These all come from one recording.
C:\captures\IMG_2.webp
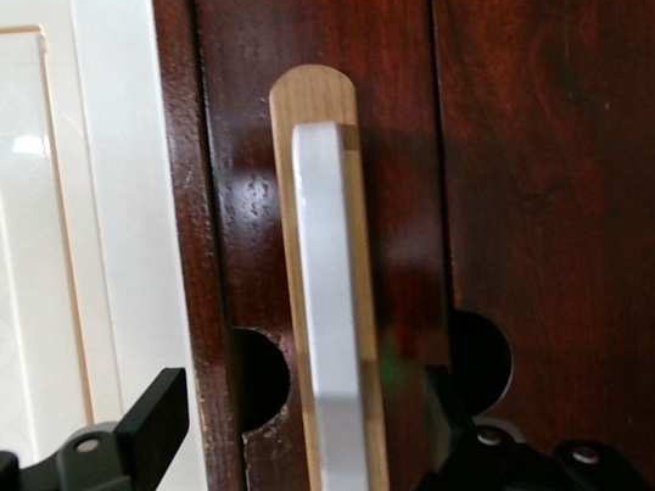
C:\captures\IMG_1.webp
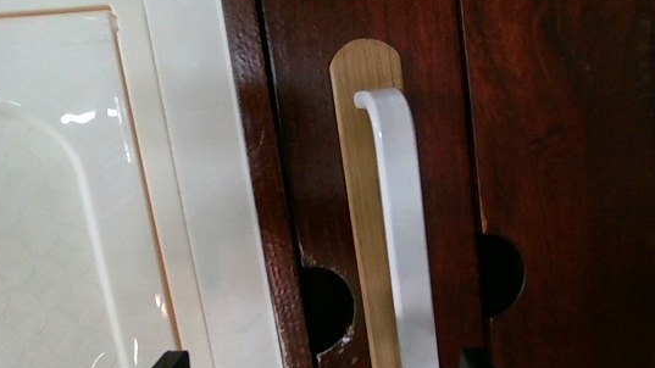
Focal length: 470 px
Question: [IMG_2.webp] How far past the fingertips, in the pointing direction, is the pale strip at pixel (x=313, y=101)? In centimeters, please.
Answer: 1.2 centimetres.

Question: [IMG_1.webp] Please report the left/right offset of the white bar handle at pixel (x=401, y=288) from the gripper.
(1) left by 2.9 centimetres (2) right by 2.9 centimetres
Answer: 2

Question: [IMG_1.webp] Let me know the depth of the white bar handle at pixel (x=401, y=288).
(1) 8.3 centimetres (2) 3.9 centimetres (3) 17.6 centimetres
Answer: 3

